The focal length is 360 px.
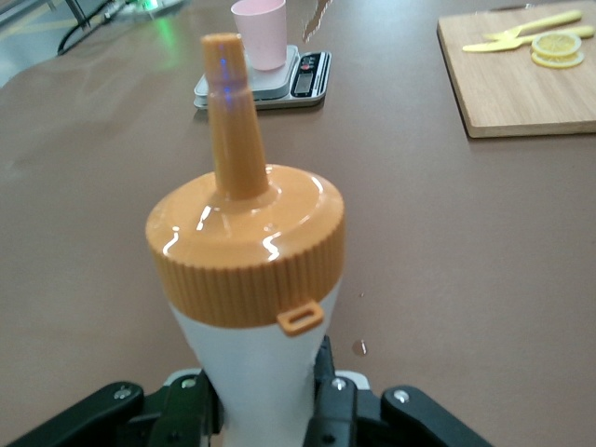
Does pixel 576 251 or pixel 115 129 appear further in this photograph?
pixel 115 129

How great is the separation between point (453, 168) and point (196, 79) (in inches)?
18.99

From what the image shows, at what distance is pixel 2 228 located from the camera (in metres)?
0.46

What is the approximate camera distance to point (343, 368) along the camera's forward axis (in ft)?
0.90

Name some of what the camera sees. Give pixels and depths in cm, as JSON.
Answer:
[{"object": "bottle", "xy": [247, 251], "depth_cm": 7.6}]

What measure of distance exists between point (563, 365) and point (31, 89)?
971 mm

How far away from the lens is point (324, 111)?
0.51 metres

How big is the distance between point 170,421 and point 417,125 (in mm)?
446

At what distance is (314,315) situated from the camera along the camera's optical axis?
0.274ft

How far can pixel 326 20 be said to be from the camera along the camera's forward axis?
73.7 centimetres

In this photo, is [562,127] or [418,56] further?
[418,56]

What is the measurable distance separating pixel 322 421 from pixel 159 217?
66 mm

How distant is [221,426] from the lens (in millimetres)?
128

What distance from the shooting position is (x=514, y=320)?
27.8 centimetres

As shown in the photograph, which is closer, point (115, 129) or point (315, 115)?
point (315, 115)

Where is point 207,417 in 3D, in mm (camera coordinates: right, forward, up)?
(-27, 105, -57)

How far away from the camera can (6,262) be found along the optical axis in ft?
1.36

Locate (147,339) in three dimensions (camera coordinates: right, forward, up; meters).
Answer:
(-0.136, 0.319, -0.102)
